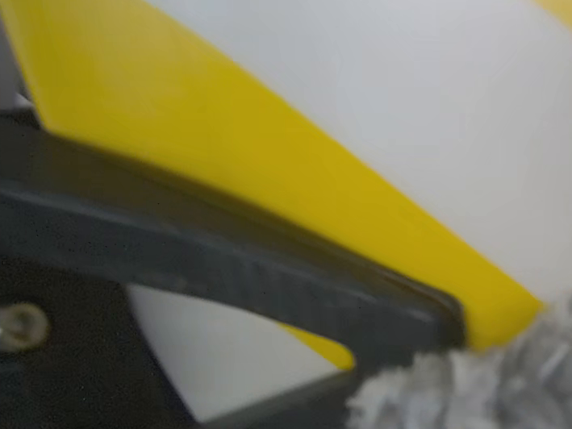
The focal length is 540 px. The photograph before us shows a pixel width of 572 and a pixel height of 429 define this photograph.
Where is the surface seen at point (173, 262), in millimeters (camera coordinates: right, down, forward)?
(-15, 7, 89)

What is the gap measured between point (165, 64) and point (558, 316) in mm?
66

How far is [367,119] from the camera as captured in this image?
0.075m

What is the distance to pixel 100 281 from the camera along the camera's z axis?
0.355ft

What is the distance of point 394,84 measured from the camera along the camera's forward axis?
0.071m

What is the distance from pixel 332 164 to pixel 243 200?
1.8 cm

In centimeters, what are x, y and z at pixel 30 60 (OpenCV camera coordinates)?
(-3.7, -2.1, 11.0)

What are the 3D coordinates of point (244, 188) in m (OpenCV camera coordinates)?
(-0.005, -0.003, 0.092)

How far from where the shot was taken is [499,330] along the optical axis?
0.070 meters

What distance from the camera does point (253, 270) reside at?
0.085 meters

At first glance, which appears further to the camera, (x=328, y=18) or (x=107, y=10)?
(x=107, y=10)

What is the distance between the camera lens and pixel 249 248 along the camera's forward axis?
0.084m

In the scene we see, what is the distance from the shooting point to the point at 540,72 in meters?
0.058

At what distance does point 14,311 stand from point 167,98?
3.8cm

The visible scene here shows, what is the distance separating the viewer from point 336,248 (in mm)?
84

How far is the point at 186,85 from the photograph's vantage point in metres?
0.092

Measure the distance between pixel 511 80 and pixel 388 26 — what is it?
0.65 inches

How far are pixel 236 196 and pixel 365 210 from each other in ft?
0.074

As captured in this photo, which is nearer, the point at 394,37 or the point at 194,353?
the point at 394,37

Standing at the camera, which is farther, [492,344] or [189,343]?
[189,343]

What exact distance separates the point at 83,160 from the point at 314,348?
1.74 inches
